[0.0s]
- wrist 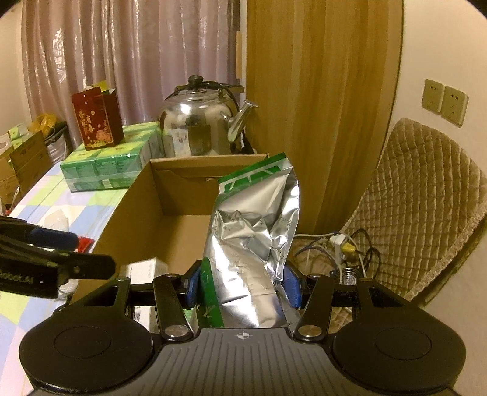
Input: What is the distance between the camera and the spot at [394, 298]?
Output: In camera coordinates, the spot at [394, 298] has a depth of 0.067 metres.
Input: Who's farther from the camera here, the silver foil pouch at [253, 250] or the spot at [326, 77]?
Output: Depth comparison of the silver foil pouch at [253, 250] and the spot at [326, 77]: the farther is the spot at [326, 77].
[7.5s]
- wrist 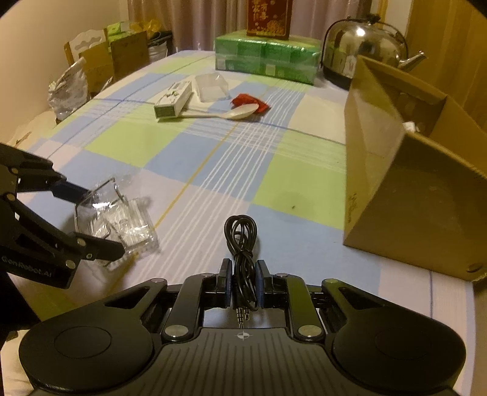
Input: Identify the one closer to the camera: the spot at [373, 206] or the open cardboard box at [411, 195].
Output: Of the spot at [373, 206] and the open cardboard box at [411, 195], nearest the camera position is the open cardboard box at [411, 195].
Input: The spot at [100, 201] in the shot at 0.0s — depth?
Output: Measured from the camera, the spot at [100, 201] in the shot at 0.0s is 0.495 metres away.
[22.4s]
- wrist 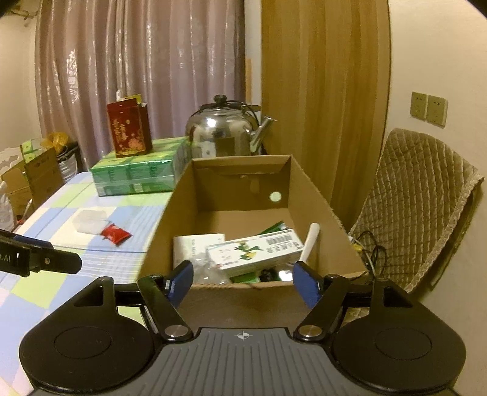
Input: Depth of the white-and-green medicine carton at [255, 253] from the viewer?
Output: From where the picture was taken, the white-and-green medicine carton at [255, 253] is about 0.280 metres away.
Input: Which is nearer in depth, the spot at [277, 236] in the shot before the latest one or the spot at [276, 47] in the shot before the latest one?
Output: Of the two, the spot at [277, 236] in the shot before the latest one and the spot at [276, 47] in the shot before the latest one, the one nearest the camera is the spot at [277, 236] in the shot before the latest one.
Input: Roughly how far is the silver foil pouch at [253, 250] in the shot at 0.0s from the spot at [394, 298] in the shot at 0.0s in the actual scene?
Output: The estimated distance from the spot at [394, 298] in the shot at 0.0s to the silver foil pouch at [253, 250] in the shot at 0.0s is 0.076 metres.
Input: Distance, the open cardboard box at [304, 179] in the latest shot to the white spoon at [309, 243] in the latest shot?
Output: The direct distance between the open cardboard box at [304, 179] in the latest shot and the white spoon at [309, 243] in the latest shot works out to 0.129 metres.
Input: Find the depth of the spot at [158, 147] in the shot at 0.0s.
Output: The distance between the lens and the spot at [158, 147] in the shot at 0.0s is 0.608 metres.
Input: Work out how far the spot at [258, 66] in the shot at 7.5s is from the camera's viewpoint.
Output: The range from the camera to the spot at [258, 66] in the shot at 7.5s is 0.485 metres.
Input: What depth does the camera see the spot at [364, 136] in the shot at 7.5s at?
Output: The image puts the spot at [364, 136] in the shot at 7.5s at a depth of 0.211 metres.
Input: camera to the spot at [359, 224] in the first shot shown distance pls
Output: The spot at [359, 224] in the first shot shown is at a depth of 0.739 metres.
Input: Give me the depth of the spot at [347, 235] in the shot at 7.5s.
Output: By my estimate, the spot at [347, 235] in the shot at 7.5s is 0.200 metres from the camera.
